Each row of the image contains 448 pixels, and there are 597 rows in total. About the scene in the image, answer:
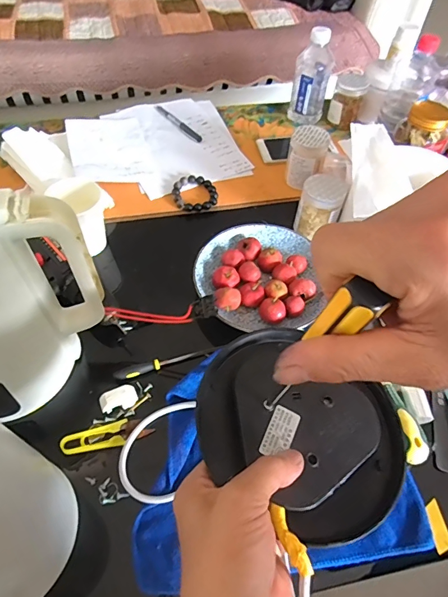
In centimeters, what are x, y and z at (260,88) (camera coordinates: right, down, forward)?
(11.1, -64.6, 126.6)

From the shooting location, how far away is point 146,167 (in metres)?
0.676

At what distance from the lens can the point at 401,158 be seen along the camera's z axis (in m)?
0.524

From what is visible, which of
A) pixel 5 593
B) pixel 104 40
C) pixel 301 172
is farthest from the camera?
pixel 104 40

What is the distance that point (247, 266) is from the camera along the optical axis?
53.3 cm

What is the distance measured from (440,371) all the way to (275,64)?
1.285 metres

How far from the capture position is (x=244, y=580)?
216mm

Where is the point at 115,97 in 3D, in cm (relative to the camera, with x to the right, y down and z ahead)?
(-31.8, -59.2, 121.0)

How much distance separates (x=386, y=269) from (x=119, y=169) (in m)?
0.592

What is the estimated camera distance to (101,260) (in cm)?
59.9

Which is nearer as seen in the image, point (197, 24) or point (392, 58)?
point (392, 58)

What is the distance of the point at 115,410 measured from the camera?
1.463 ft

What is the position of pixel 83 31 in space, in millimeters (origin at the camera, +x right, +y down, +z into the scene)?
(-379, -720, 1110)

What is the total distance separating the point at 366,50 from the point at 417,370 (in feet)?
4.514

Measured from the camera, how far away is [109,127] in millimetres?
725

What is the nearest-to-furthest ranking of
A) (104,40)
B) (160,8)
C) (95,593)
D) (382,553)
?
1. (382,553)
2. (95,593)
3. (104,40)
4. (160,8)

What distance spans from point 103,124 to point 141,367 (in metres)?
0.477

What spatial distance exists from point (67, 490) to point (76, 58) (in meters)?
1.102

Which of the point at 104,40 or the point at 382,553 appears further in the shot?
the point at 104,40

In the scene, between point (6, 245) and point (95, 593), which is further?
point (95, 593)

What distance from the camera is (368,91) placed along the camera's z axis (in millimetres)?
728

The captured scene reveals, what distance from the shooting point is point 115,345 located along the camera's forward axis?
0.534 meters

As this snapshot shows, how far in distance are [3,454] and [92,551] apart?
0.355 m
